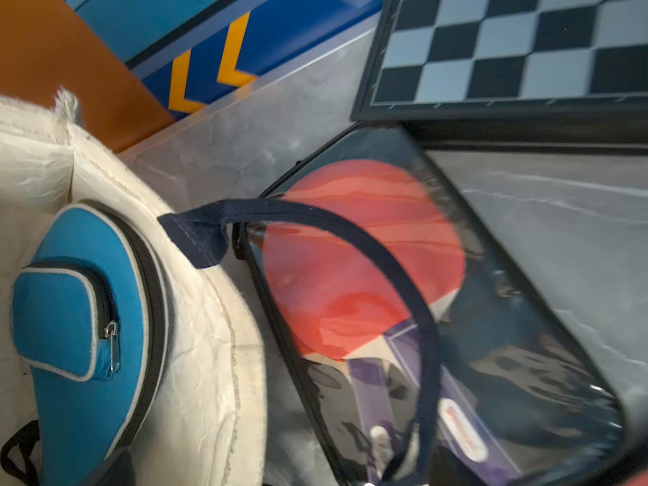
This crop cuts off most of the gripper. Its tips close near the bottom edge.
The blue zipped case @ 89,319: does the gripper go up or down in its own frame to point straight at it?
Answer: down
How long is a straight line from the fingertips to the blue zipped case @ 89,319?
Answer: 19.3 centimetres
